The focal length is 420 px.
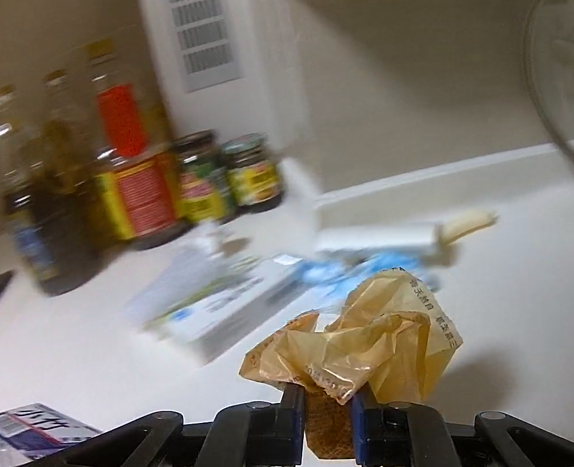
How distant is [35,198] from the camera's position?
0.478 m

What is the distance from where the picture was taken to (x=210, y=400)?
0.943ft

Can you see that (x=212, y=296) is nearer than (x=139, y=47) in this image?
Yes

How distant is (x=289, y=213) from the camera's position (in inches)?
22.30

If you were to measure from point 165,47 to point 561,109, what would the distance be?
1.766 feet

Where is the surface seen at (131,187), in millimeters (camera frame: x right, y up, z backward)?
(-204, 64, -536)

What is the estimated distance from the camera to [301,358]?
0.433 ft

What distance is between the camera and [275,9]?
1.267ft

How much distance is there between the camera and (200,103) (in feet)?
1.956

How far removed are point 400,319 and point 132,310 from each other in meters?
0.286

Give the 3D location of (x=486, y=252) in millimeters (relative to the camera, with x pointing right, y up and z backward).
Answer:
(190, -15, -378)

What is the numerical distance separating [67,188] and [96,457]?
20.63 inches

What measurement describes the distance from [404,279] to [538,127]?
16.56 inches

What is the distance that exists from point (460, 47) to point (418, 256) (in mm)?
238

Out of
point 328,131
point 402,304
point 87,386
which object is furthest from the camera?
point 328,131

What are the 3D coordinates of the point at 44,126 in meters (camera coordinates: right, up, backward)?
(-0.317, 0.148, -0.484)

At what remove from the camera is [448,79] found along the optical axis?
41.2 cm

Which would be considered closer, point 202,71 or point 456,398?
point 456,398

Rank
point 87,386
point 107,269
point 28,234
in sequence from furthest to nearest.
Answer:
1. point 107,269
2. point 28,234
3. point 87,386

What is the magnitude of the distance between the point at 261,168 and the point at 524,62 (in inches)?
14.29

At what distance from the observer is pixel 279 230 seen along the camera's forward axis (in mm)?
527

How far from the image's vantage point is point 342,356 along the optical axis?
0.128 metres
